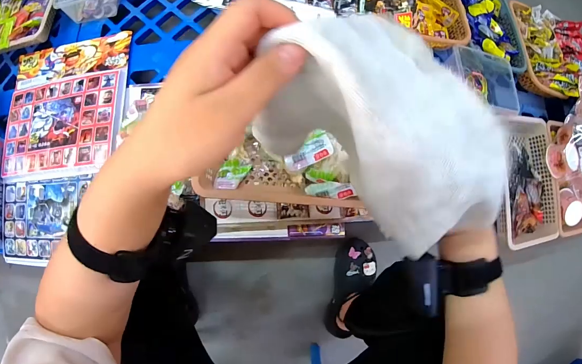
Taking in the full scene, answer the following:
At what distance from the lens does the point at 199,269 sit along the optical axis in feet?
2.494

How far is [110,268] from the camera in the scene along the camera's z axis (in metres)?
0.198

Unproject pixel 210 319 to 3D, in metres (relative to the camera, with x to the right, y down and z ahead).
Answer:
(-0.197, 0.334, 0.736)

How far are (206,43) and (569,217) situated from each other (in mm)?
1000

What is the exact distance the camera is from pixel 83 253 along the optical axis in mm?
189

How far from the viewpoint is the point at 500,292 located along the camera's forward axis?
0.273 meters

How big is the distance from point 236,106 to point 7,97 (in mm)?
861

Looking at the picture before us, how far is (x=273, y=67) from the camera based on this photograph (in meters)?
0.159

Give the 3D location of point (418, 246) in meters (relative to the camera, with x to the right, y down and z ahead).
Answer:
(0.095, 0.047, 0.227)

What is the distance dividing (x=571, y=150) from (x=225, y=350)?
107.2 centimetres

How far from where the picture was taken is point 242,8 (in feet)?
0.486

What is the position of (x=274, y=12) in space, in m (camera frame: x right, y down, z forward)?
(-0.008, -0.089, 0.156)

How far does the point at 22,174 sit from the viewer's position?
56.5 centimetres

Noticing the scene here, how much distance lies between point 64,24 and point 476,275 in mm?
998

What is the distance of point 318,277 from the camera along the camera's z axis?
792 millimetres

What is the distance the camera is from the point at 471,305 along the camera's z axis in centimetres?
28.1
